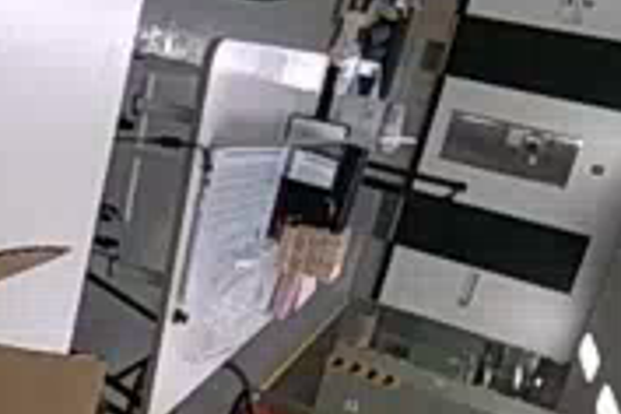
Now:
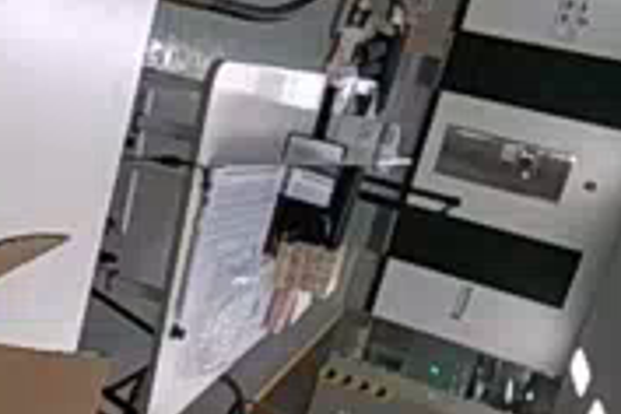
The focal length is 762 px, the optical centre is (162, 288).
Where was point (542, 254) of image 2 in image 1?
[549, 239]
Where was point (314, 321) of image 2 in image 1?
[319, 307]
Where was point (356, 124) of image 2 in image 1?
[358, 104]
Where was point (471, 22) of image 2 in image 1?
[476, 7]
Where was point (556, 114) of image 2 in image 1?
[562, 97]
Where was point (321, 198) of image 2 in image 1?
[324, 180]
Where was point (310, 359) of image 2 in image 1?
[317, 348]
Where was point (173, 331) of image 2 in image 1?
[176, 316]
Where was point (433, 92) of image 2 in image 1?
[438, 78]
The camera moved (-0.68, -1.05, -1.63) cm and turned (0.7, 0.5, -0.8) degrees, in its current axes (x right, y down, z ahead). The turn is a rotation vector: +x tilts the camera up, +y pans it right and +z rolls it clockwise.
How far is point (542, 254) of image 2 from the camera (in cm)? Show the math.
Match in image 1: (549, 239)
Lens distortion: small
Without the rotation = (549, 239) rotated by (-0.7, -0.5, 0.8) degrees = (541, 254)
Shift in x = 541 - 542 = -1 px, too small to triangulate
Depth ~ 967.2 cm
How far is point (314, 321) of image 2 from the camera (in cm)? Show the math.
Match in image 1: (319, 307)
Lens distortion: small
Without the rotation = (319, 307) rotated by (-0.7, -0.5, 0.8) degrees = (312, 318)
Shift in y = 318 - 321 = -3 px, too small to triangulate
Depth ~ 764.4 cm
